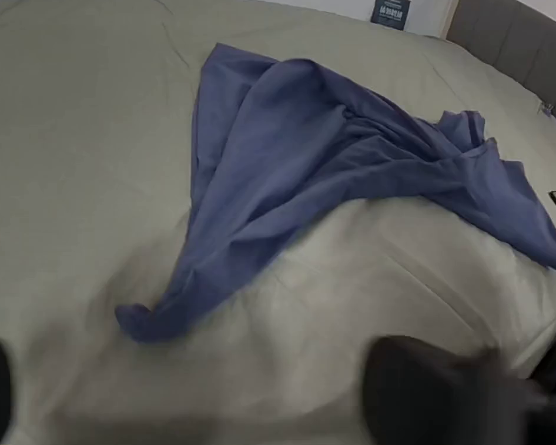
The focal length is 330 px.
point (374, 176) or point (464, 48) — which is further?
point (464, 48)

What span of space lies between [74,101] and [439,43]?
125.8 cm

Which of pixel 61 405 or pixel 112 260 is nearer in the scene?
pixel 61 405

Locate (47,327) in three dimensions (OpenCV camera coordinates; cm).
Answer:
(-15.5, 8.0, 18.9)

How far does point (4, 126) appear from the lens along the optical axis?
0.285 metres

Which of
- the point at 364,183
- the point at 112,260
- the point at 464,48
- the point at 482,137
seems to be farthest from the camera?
the point at 464,48

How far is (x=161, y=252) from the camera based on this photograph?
0.254 m

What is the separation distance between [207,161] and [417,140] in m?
0.271

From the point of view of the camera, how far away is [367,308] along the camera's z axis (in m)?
0.275

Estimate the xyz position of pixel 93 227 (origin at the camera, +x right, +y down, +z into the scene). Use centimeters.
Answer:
(-15.1, 0.7, 24.7)

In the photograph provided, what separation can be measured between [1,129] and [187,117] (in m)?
0.232

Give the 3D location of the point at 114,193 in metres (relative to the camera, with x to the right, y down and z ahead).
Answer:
(-0.147, -0.025, 0.275)

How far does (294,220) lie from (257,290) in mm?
70

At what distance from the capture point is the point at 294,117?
386 mm

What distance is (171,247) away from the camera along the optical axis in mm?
260

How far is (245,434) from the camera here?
0.191 m

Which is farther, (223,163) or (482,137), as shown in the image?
(482,137)

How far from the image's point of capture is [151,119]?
35.7 centimetres

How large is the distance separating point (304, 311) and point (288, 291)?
0.020 meters

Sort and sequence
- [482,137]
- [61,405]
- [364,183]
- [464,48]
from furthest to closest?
[464,48], [482,137], [364,183], [61,405]

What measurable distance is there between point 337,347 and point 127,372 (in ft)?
0.499

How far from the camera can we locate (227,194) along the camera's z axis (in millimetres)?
300

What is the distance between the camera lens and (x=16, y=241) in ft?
0.701
